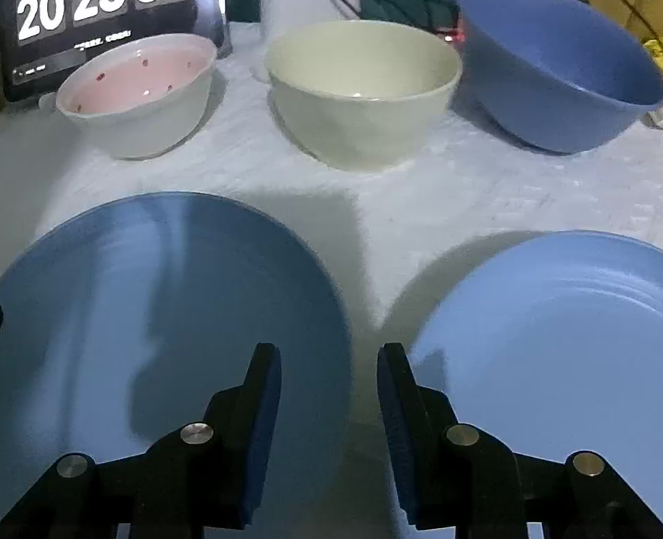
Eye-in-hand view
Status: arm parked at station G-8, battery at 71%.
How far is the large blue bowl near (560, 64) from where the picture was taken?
28.3 centimeters
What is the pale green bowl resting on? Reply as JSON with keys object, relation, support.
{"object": "pale green bowl", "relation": "on", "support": "white cloth"}
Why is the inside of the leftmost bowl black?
It isn't black; the inside of that bowl is pink with red spots.
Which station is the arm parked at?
Station G-8
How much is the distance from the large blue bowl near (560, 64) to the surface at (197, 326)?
33.4 centimeters
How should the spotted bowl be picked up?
Gently, pinching its rim
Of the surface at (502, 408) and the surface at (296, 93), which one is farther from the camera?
the surface at (296, 93)
